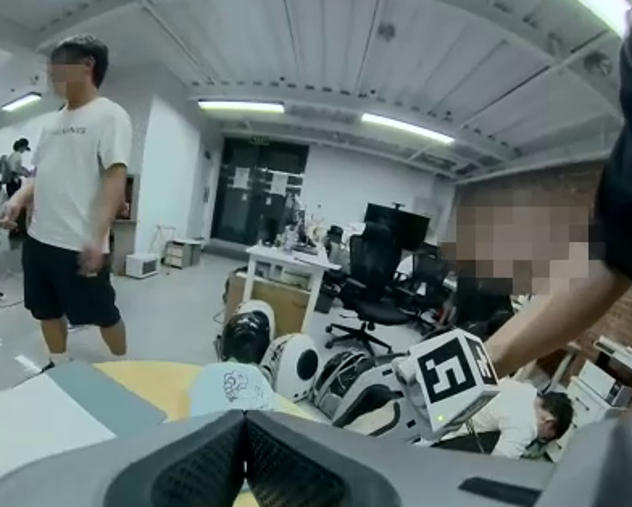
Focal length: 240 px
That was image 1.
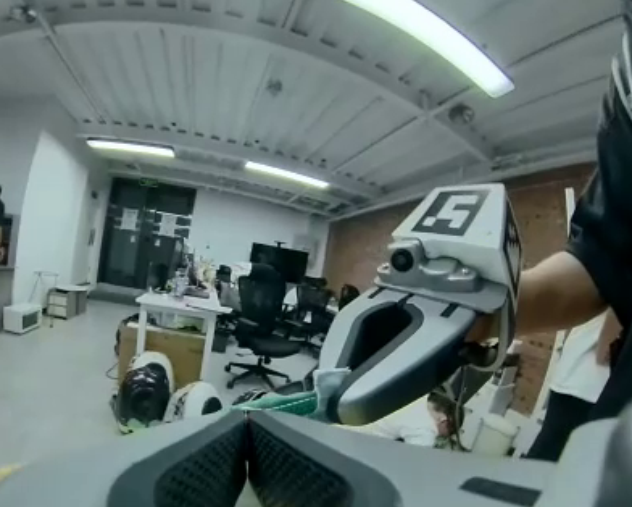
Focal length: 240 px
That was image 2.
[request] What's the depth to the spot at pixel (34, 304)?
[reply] 1.64 metres
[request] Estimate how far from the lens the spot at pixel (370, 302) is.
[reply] 0.19 metres
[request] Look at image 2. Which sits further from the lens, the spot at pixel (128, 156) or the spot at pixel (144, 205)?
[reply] The spot at pixel (144, 205)
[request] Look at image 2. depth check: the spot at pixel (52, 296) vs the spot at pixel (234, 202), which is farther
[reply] The spot at pixel (234, 202)
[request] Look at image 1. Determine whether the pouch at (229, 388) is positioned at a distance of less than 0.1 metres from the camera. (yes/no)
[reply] No
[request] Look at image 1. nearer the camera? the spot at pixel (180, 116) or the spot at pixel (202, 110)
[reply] The spot at pixel (180, 116)
